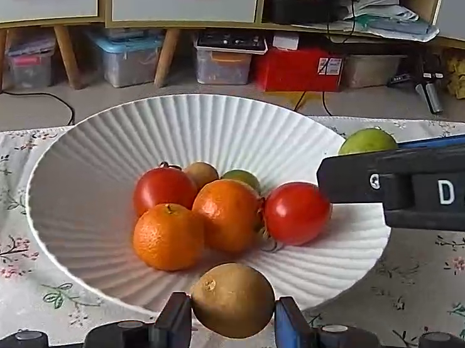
After a top-bottom mirror of this image, would the part of the white ribbed bowl at 80,189 sit in the right or left half?
1: right
2: left
2
In a vertically flipped version of this photo, is the white ribbed bowl at 80,189 on the left or right?
1: right
2: left
2
